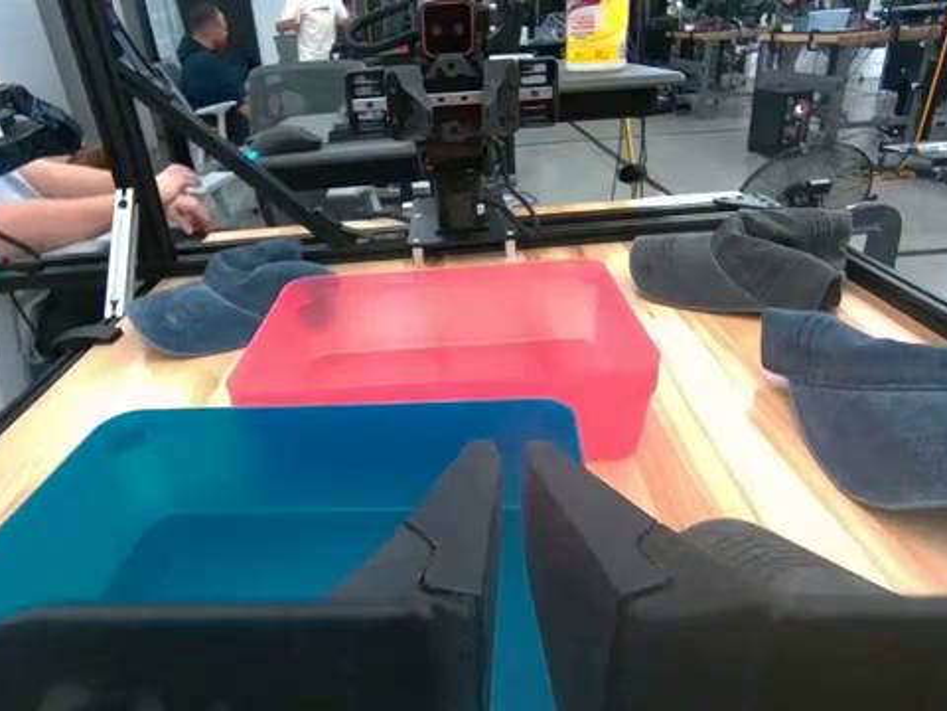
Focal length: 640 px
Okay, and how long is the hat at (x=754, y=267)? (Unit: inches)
7.6 inches.

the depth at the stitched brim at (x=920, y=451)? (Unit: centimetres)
33.0 centimetres.

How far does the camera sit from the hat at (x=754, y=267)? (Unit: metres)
0.556 metres.

